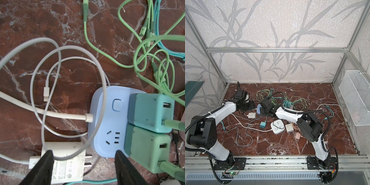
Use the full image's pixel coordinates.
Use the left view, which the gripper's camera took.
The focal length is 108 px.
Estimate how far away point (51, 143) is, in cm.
15.4
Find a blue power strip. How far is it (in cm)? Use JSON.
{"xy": [108, 126], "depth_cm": 15.2}
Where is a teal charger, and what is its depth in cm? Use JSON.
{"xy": [149, 112], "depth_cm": 12.7}
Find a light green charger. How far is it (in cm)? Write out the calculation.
Position in the image: (147, 149)
Opposite edges: (141, 165), (151, 131)
Apparent span = sqrt((151 - 141)^2 + (165 - 131)^2) = 35 px
Actual span ≈ 4.1 cm
Distance from the camera = focal length * actual span / apparent span = 108 * 4.1 / 35 = 12.7 cm
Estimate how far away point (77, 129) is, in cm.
17.2
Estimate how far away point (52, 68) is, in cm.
15.7
